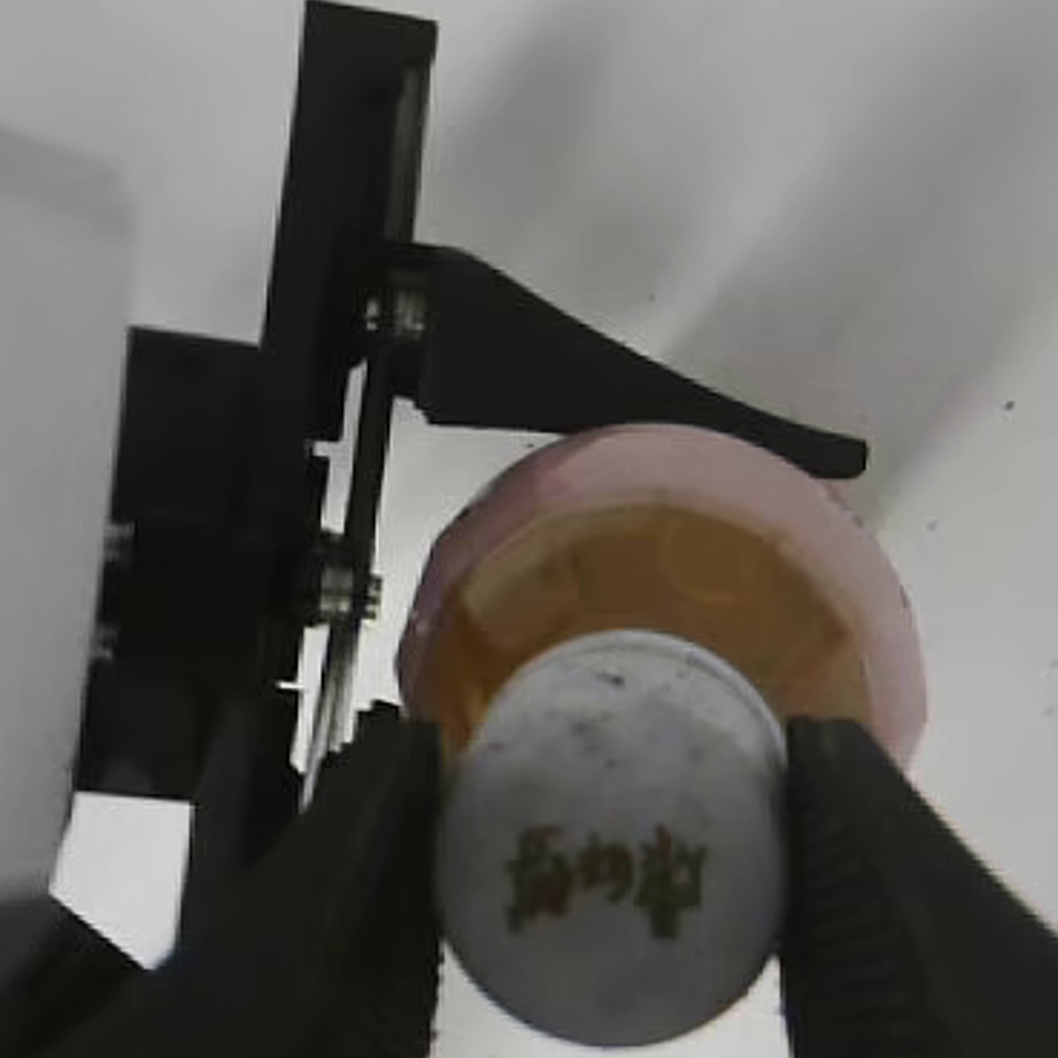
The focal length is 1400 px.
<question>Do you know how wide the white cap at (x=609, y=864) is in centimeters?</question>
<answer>2.3 cm</answer>
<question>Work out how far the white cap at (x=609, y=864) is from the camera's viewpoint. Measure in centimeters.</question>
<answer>9.4 cm</answer>
